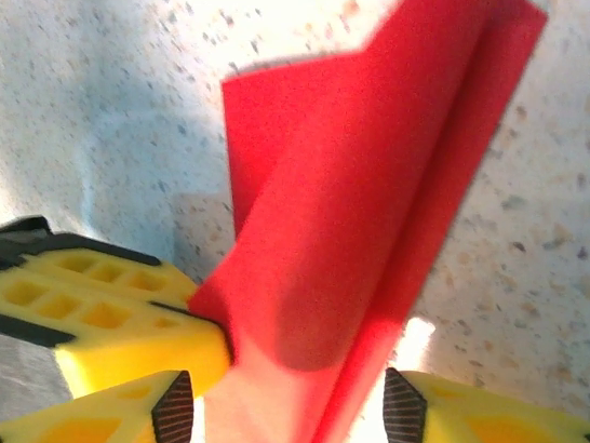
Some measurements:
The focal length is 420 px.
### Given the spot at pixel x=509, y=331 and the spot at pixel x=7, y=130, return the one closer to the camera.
the spot at pixel x=509, y=331

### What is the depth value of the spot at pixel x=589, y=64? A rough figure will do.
0.07 m

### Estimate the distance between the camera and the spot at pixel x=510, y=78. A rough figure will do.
0.07 m

